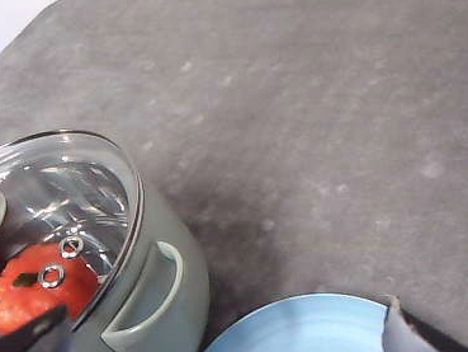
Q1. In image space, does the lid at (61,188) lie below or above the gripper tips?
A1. above

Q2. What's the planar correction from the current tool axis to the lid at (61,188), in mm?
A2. 142 to the left; 89 down

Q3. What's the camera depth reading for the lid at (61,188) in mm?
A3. 490

